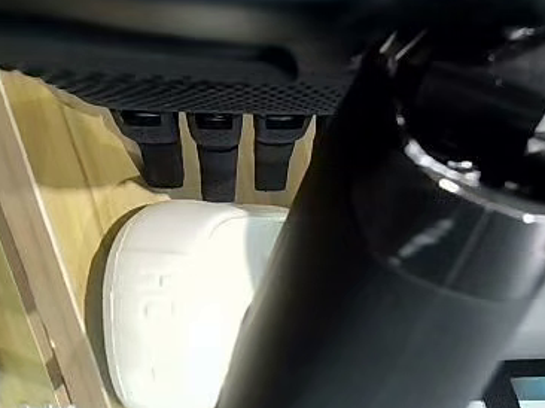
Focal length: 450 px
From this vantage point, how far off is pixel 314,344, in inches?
2.7

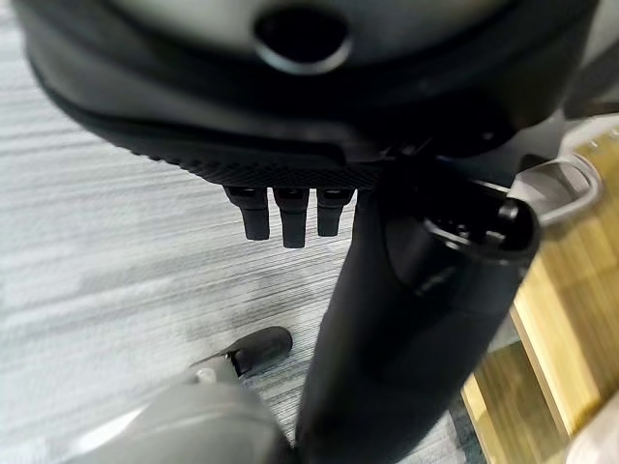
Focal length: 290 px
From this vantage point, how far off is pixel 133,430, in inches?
5.9

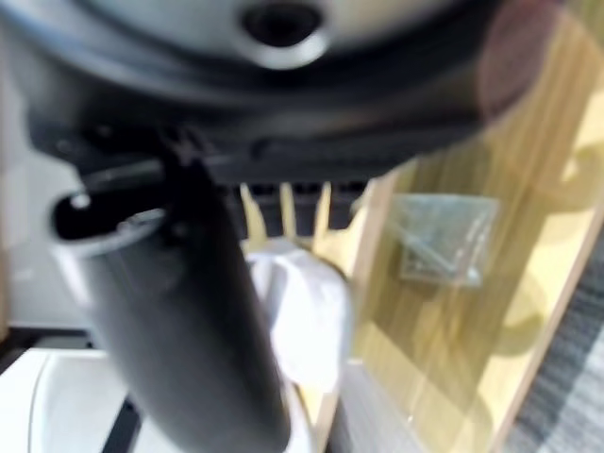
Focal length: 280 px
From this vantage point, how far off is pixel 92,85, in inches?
1.8

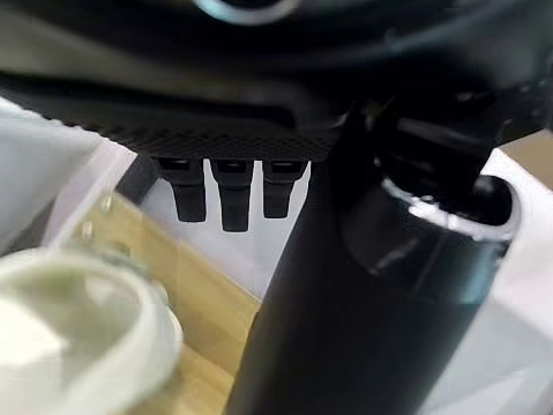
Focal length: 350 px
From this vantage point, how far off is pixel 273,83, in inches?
2.1

